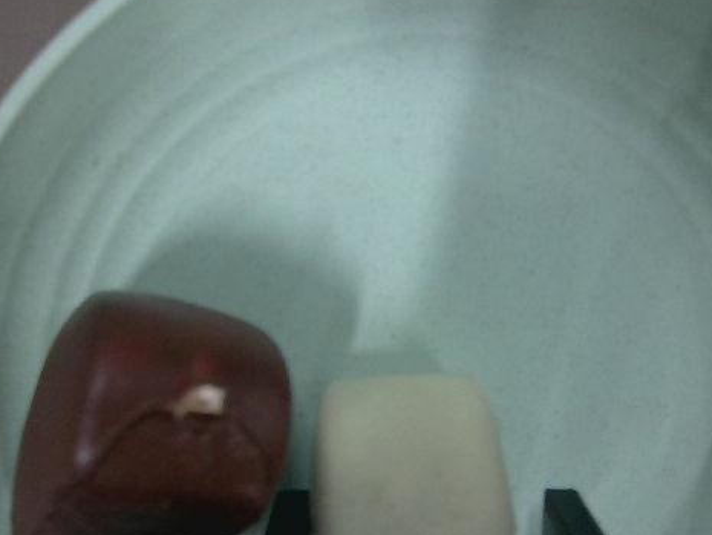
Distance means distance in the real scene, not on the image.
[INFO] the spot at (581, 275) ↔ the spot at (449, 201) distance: 33 mm
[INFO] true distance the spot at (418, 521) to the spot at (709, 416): 77 mm
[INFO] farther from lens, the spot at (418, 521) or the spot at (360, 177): The spot at (360, 177)
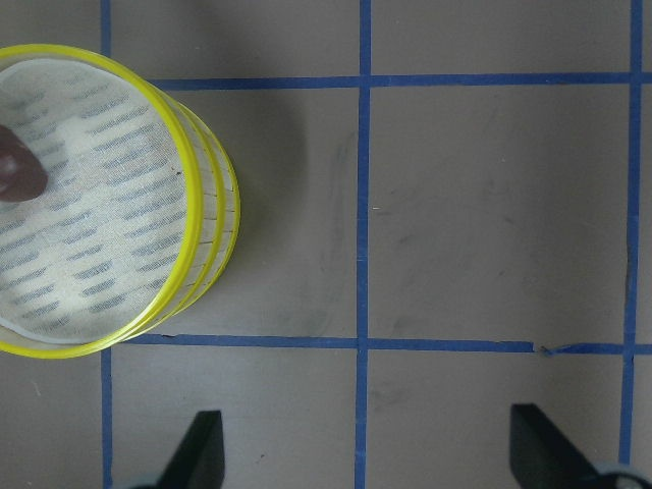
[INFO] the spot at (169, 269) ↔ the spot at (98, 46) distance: 240 mm
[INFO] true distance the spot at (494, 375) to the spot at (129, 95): 382 mm
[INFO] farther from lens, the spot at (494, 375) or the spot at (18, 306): The spot at (494, 375)
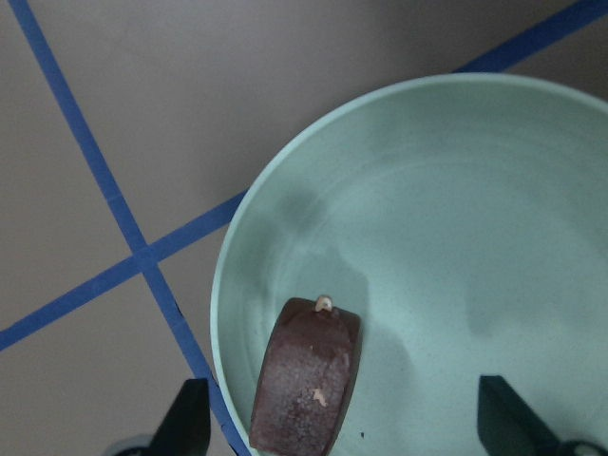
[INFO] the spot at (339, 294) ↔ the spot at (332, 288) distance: 4 mm
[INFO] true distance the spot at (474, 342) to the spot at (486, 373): 14 mm
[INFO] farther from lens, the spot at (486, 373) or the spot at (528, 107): The spot at (486, 373)
